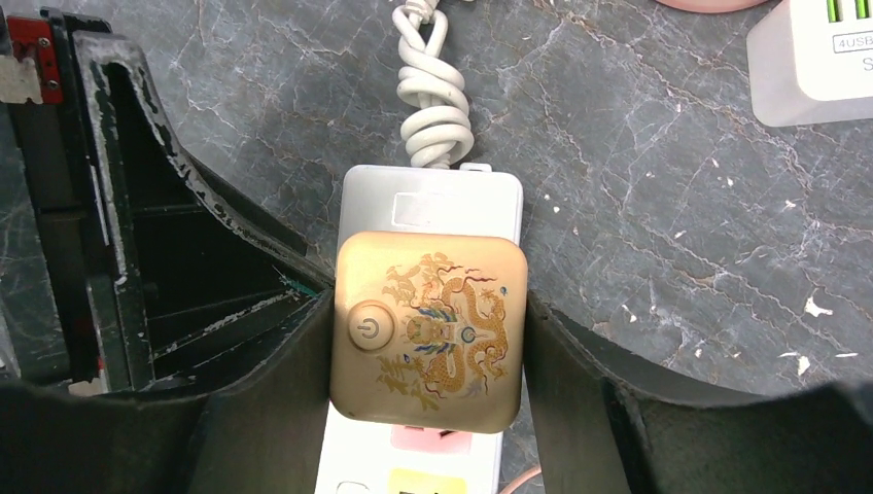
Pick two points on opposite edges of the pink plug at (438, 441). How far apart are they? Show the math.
True size ≈ 3.3 cm
Edges: (391, 437), (470, 444)
Size in pixels = sqrt((470 - 391)^2 + (444 - 437)^2) = 79 px
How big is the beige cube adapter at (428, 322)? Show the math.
True size ≈ 5.3 cm
Edges: (423, 426), (434, 235)
Size in pixels = sqrt((434 - 423)^2 + (426 - 235)^2) = 191 px
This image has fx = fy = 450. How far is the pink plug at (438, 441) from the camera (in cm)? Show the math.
Distance = focal length * true size / size in pixels = 450 * 3.3 / 79 = 18.8 cm
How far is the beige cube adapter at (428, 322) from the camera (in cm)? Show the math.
Distance = focal length * true size / size in pixels = 450 * 5.3 / 191 = 12.5 cm
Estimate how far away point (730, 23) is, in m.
0.202
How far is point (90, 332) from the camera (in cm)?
11.5
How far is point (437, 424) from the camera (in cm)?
12.3
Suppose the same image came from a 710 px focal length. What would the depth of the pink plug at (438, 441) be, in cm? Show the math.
Distance = focal length * true size / size in pixels = 710 * 3.3 / 79 = 29.7 cm
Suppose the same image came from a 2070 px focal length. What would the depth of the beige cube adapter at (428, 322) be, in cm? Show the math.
Distance = focal length * true size / size in pixels = 2070 * 5.3 / 191 = 57.4 cm
